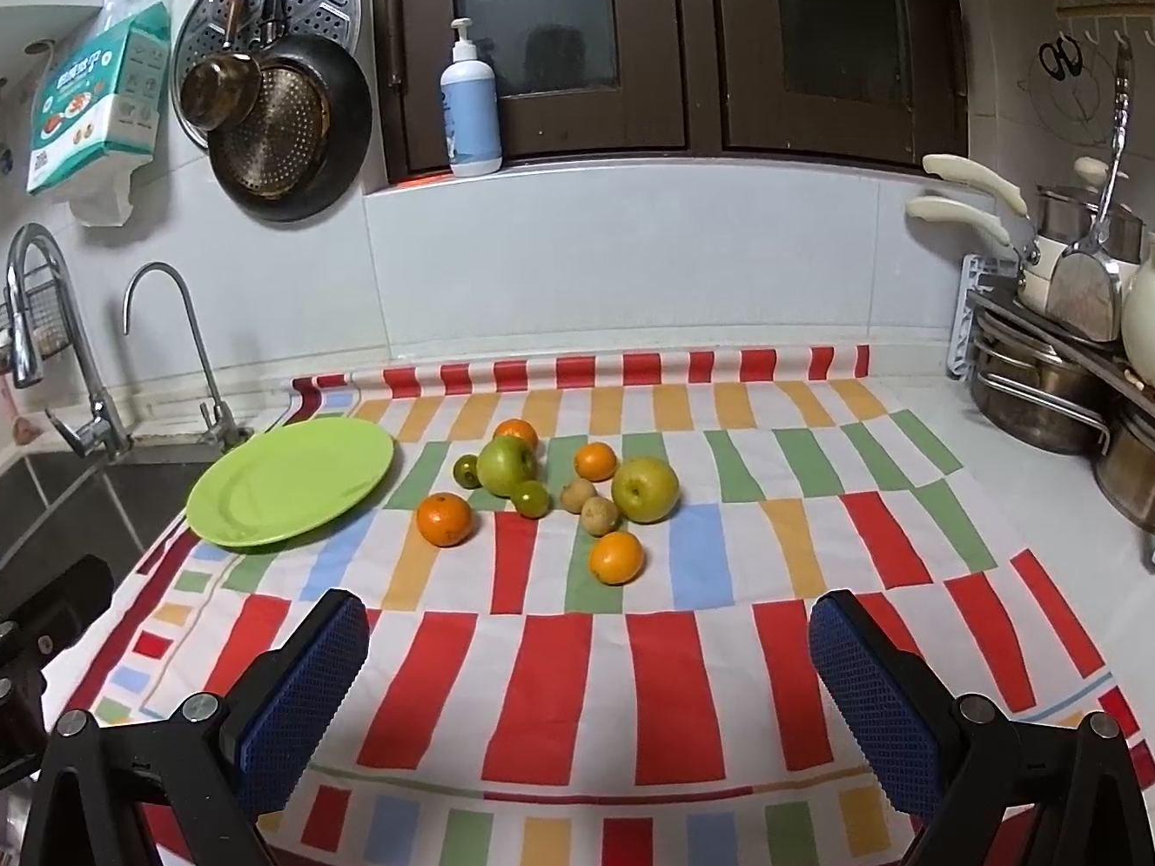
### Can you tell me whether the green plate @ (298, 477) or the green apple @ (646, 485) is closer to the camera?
green apple

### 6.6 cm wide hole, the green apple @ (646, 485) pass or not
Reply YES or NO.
YES

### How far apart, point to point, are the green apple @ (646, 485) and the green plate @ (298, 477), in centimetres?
34.0

